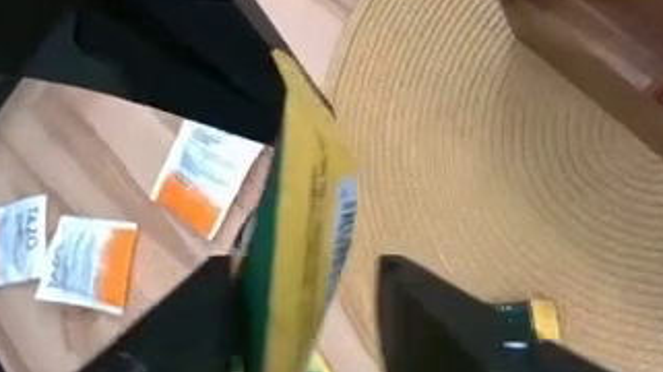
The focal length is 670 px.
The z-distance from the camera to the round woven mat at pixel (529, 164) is 0.370 meters.
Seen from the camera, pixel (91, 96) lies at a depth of 0.510 meters.
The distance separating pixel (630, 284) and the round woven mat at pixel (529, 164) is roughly 0.076 meters.
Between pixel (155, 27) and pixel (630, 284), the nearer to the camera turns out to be pixel (155, 27).
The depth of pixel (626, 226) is 0.347 meters.
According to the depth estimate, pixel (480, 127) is 0.383 meters from the camera.
